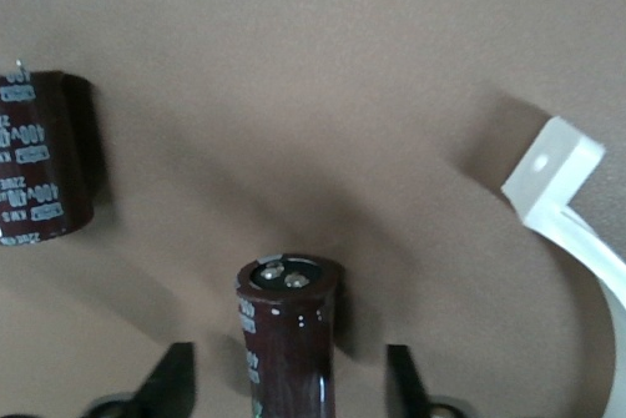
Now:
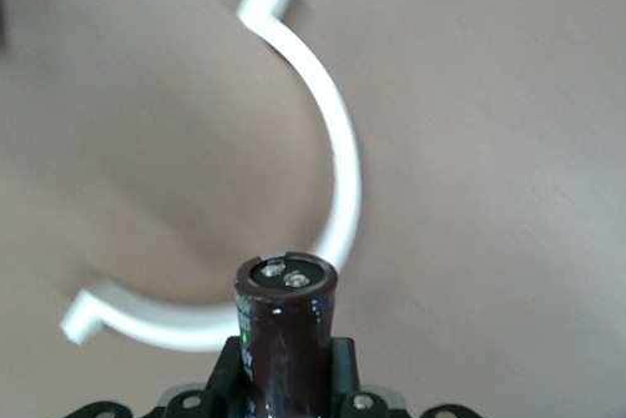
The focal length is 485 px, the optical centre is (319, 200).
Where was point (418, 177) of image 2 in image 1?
out of view
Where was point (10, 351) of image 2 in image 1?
out of view
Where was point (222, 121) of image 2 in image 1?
[439, 318]
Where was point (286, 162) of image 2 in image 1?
[530, 367]
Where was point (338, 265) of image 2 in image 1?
out of view
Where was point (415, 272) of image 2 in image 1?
out of view
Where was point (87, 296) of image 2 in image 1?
out of view
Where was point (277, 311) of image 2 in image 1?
moved
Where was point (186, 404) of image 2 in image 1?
on the gripper
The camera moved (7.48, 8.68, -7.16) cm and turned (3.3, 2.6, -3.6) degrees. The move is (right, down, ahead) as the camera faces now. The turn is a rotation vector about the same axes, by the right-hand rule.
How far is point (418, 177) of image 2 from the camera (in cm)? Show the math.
In image 1: out of view, so can't triangulate
Depth by eye ≈ 22.7 cm
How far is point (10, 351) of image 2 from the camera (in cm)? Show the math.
In image 1: out of view, so can't triangulate
Depth by eye ≈ 27.2 cm
